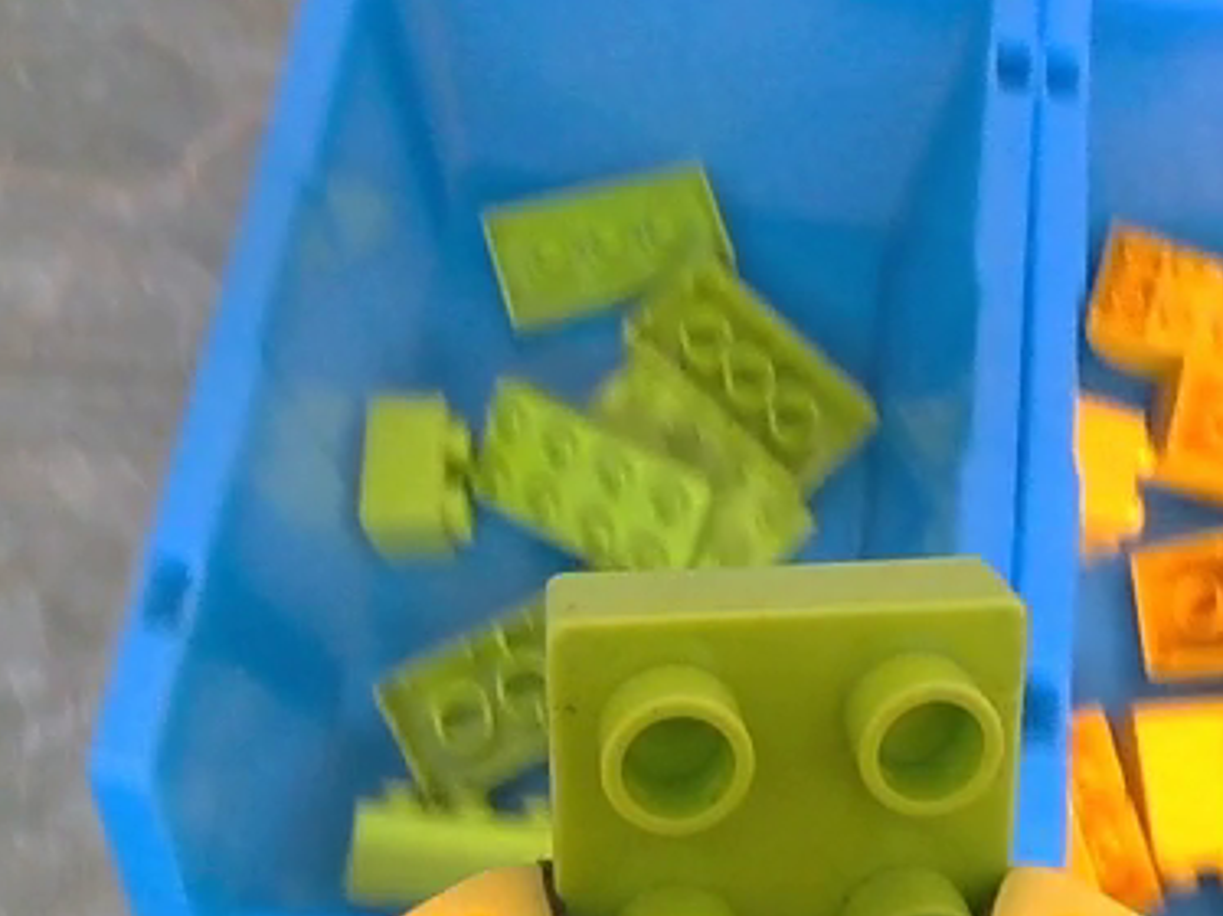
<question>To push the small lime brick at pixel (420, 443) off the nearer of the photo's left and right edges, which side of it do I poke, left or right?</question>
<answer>Right.</answer>
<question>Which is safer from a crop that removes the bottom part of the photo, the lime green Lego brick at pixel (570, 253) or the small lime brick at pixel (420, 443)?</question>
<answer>The lime green Lego brick.</answer>
